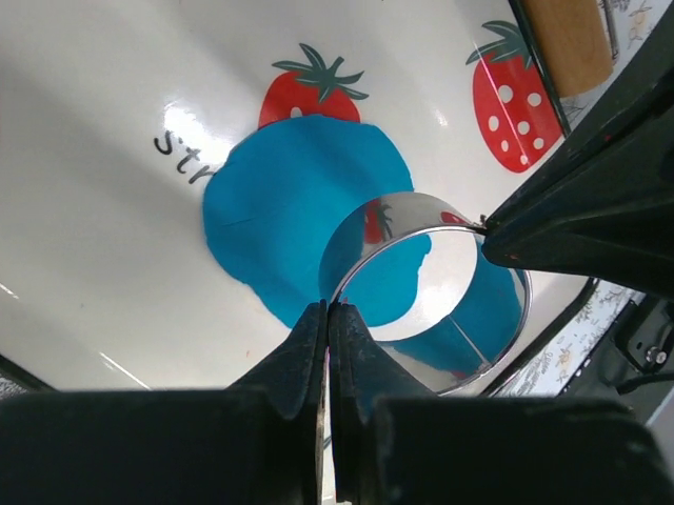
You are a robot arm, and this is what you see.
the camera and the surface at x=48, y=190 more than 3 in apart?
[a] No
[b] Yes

b

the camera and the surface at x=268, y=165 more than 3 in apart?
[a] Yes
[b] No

a

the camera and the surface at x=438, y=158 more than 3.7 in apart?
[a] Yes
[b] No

a

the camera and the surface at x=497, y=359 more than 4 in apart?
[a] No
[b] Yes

b

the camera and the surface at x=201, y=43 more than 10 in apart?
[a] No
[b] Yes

a

